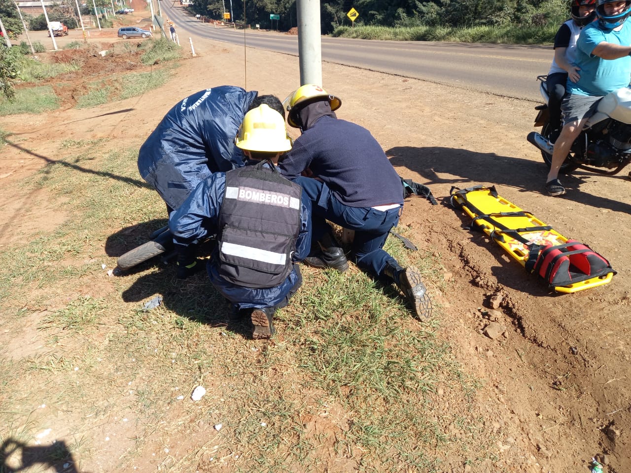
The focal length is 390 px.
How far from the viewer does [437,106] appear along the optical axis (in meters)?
8.28

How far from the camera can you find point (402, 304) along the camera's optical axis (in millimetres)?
3043

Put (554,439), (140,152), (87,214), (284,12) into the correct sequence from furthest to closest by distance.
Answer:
(284,12) → (87,214) → (140,152) → (554,439)

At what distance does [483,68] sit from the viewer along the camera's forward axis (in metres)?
11.9

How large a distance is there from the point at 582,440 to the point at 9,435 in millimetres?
3240

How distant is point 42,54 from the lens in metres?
27.0

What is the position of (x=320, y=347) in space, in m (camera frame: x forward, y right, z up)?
(2.71, 0.04, -0.77)

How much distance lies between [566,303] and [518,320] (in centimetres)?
36

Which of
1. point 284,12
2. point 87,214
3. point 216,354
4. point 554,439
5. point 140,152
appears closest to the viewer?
point 554,439

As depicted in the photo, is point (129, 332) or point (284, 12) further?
point (284, 12)

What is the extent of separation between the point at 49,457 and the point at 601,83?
5.41m

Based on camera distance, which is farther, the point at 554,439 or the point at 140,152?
the point at 140,152

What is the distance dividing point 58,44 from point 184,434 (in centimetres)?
4478

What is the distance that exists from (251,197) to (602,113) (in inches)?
150

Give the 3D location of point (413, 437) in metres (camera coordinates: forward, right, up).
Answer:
(2.16, 0.54, -1.11)

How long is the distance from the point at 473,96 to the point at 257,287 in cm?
819

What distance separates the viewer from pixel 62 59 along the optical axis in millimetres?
24703

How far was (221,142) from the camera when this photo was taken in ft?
10.9

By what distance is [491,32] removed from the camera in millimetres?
19625

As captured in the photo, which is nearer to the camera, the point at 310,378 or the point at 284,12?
the point at 310,378

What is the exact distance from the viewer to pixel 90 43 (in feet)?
113

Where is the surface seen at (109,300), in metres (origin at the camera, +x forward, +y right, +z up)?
(3.28, -1.73, -0.53)

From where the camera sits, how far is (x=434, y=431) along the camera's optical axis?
2.18 meters
